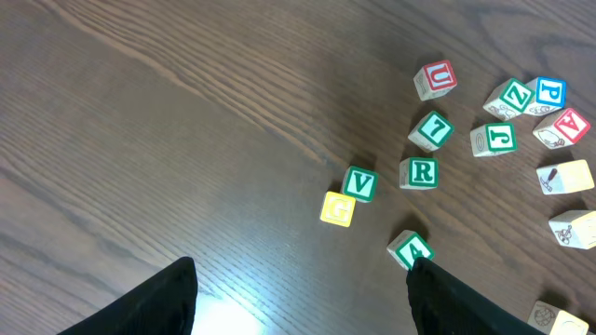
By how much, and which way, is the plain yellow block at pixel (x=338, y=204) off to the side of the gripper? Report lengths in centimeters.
3.9 cm right, approximately.
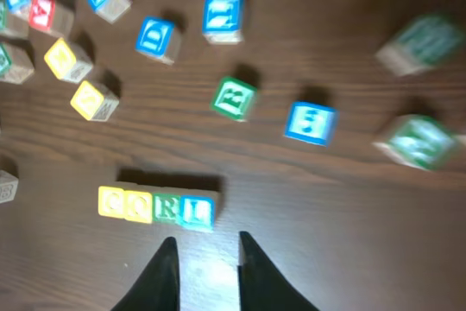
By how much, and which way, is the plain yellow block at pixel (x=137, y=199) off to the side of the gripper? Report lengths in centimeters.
6.2 cm left, approximately.
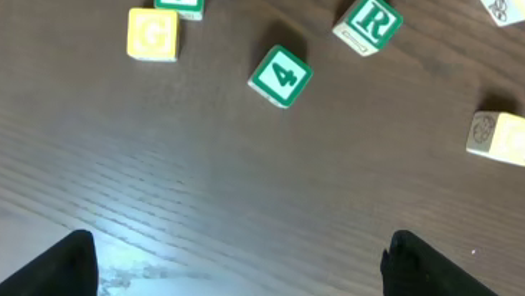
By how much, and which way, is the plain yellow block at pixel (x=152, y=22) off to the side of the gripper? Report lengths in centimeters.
5.3 cm left, approximately.
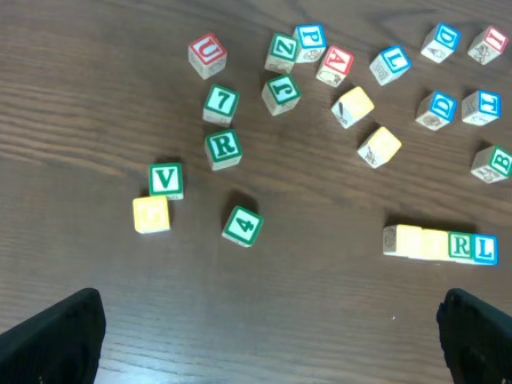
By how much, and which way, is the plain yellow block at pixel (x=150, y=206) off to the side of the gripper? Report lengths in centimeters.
10.9 cm left, approximately.
